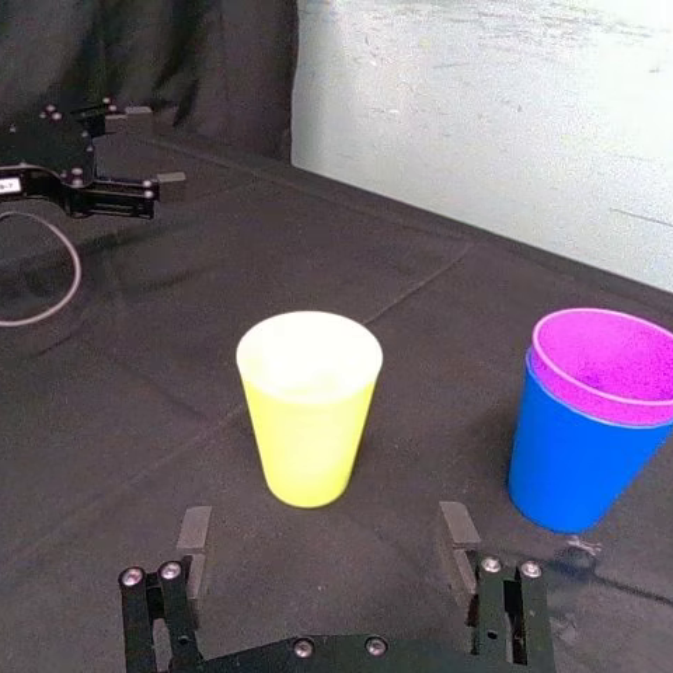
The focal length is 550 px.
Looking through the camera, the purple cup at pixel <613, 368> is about 26 cm away.
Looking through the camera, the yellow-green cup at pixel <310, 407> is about 22 cm away.
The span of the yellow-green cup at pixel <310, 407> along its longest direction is 9 cm.
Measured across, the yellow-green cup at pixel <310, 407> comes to 6 cm.
